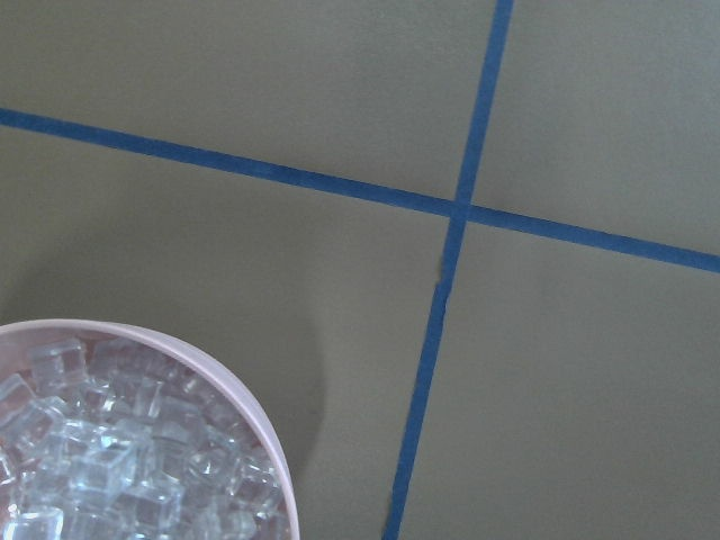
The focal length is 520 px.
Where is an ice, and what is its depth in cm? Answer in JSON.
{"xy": [59, 362], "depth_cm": 27.2}
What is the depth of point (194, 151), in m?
0.313
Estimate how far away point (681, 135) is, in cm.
31.2
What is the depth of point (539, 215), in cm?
31.5
